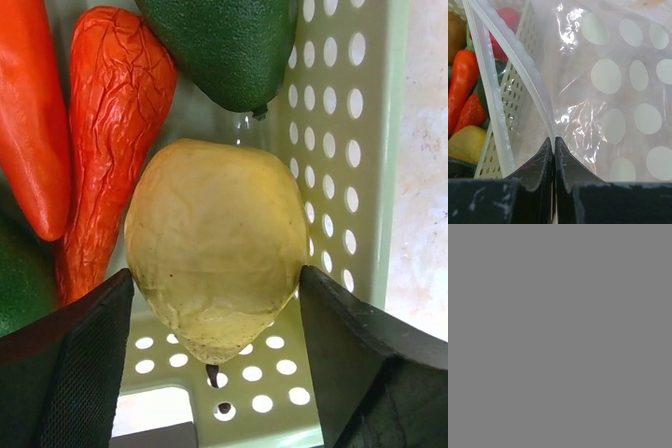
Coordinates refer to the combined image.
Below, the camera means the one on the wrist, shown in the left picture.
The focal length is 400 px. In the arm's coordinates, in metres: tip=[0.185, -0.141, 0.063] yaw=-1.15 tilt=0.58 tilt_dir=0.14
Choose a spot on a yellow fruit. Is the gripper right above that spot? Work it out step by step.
Yellow fruit: pixel (212, 215)
Going straight down, the gripper lands at: (218, 276)
Gap right in the picture ~ -0.004 m
Gap up in the picture ~ 0.027 m
Picture right, in the arm's axes = (cos(yaw), sin(yaw)) = (cos(-1.15), sin(-1.15)) = (0.408, -0.913)
Picture up, in the arm's axes = (-sin(yaw), cos(yaw)) = (0.913, 0.408)
Move = gap right * picture right + gap up * picture up = -0.004 * (0.408, -0.913) + 0.027 * (0.913, 0.408) = (0.023, 0.015) m
Target = tip + move = (0.185, -0.141) + (0.023, 0.015) = (0.208, -0.126) m
Distance to move = sqrt(0.023**2 + 0.015**2) = 0.027 m
Lined up (within 0.02 m)? 0.027 >= 0.02, so no
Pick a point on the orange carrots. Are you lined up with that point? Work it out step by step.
Orange carrots: pixel (59, 140)
Going straight down, the gripper lands at: (218, 276)
Gap right in the picture ~ -0.054 m
Gap up in the picture ~ 0.048 m
Picture right, in the arm's axes = (cos(yaw), sin(yaw)) = (cos(-1.15), sin(-1.15)) = (0.408, -0.913)
Picture up, in the arm's axes = (-sin(yaw), cos(yaw)) = (0.913, 0.408)
Move = gap right * picture right + gap up * picture up = -0.054 * (0.408, -0.913) + 0.048 * (0.913, 0.408) = (0.022, 0.069) m
Target = tip + move = (0.185, -0.141) + (0.022, 0.069) = (0.207, -0.072) m
Distance to move = sqrt(0.022**2 + 0.069**2) = 0.072 m
Lined up (within 0.02 m)? 0.072 >= 0.02, so no
